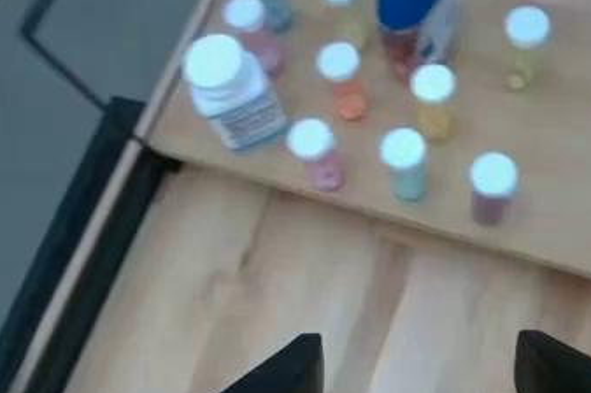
### how long the bottle seen at (x=234, y=97) in real life
Measure in centimeters. Answer in a sentence.
The longest side of the bottle seen at (x=234, y=97) is approximately 8.4 centimetres.

### Quick one: is the bottle seen at (x=234, y=97) under 4 centimetres wide?
no

### The pink vial seen at (x=246, y=11) is how far from the camera (centimeters)? Answer in a sentence.
As far as I can tell, the pink vial seen at (x=246, y=11) is 38.9 centimetres from the camera.

### Estimate depth: the white cap seen at (x=526, y=20). Measure in centimeters. Answer in a sentence.
From where the picture was taken, the white cap seen at (x=526, y=20) is about 35.8 centimetres away.

